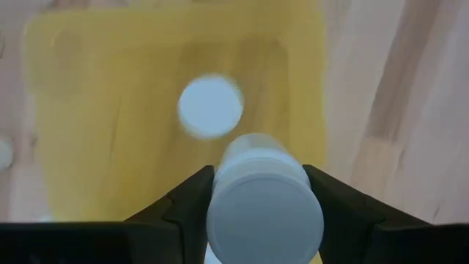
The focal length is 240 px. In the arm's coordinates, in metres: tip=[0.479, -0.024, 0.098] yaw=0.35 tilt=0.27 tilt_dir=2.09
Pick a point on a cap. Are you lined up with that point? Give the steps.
Cap: at (264, 213)
Where the gripper would land: (258, 173)
Offset right in the picture ~ 0.000 m
Offset up in the picture ~ -0.002 m
Picture right, in the arm's axes = (cos(yaw), sin(yaw)) = (cos(0.35), sin(0.35)) = (0.939, 0.343)
Picture up, in the arm's axes = (-sin(yaw), cos(yaw)) = (-0.343, 0.939)
Move = offset right * picture right + offset up * picture up = 0.000 * (0.939, 0.343) + (-0.002) * (-0.343, 0.939) = (0.001, -0.002) m
Goal = tip + move = (0.479, -0.024) + (0.001, -0.002) = (0.480, -0.026) m
Distance to move = sqrt(0.001**2 + (-0.002)**2) = 0.002 m
Lined up (within 0.02 m)? 0.002 < 0.02, so yes
